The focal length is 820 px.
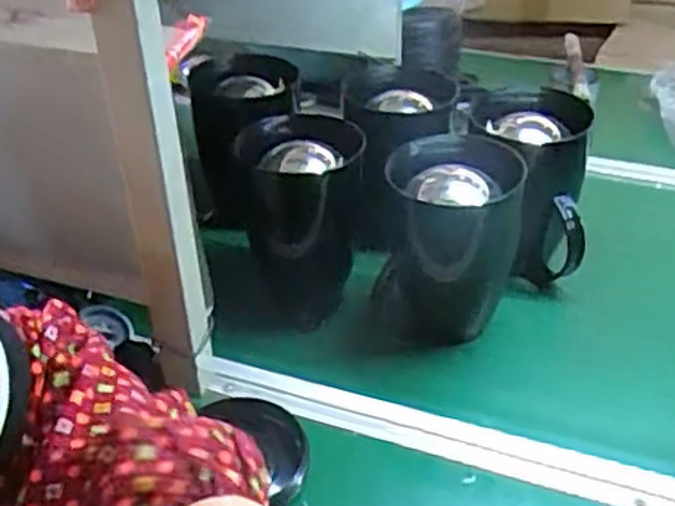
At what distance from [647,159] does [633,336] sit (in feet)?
1.12

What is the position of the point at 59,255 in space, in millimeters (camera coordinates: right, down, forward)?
(-284, 2, 838)

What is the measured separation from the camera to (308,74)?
48.49 inches

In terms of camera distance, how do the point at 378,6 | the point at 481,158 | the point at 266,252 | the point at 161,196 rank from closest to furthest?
1. the point at 161,196
2. the point at 481,158
3. the point at 266,252
4. the point at 378,6

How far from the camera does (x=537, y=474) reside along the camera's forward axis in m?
0.70

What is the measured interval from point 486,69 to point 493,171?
67.0 cm

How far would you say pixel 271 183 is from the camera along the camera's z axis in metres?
0.86

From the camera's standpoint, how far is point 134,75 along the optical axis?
0.60 meters

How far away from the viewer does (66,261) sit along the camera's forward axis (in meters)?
0.84

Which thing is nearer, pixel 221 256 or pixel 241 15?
pixel 221 256

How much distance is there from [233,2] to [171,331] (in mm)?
633

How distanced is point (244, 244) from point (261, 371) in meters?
0.17

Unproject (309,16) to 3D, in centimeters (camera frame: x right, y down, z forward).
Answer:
(-4.0, -33.6, 116.4)

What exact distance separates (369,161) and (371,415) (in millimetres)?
248

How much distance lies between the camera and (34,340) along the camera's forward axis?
1.330ft

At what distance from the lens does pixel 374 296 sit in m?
0.85

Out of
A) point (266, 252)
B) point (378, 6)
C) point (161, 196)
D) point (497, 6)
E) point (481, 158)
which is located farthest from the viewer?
point (497, 6)

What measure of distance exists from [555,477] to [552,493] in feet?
0.06

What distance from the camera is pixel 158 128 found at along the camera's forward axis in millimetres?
634

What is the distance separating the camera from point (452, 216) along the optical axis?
29.52 inches

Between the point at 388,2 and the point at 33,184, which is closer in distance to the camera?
the point at 33,184

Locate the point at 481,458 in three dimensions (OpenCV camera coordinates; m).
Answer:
(0.127, 0.180, 0.718)

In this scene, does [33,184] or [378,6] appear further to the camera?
[378,6]
